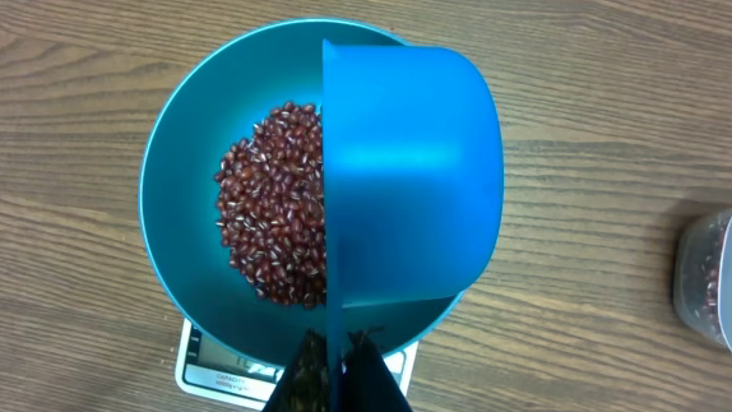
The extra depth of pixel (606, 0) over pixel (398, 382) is forty-two millimetres.
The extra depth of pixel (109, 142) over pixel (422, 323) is one hundred three millimetres.
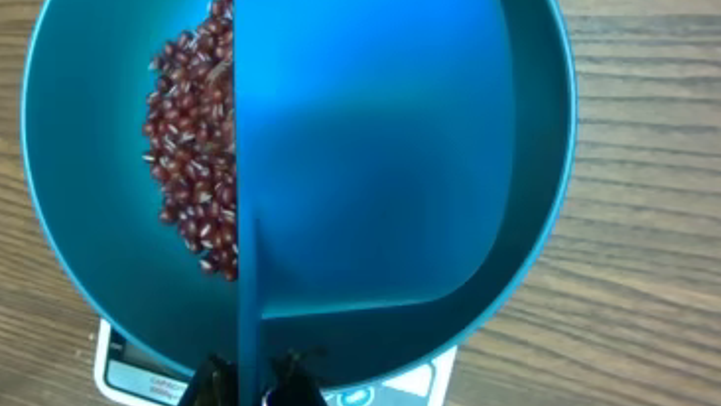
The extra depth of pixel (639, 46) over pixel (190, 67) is thirty-seven millimetres.
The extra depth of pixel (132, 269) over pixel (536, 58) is thirty millimetres.
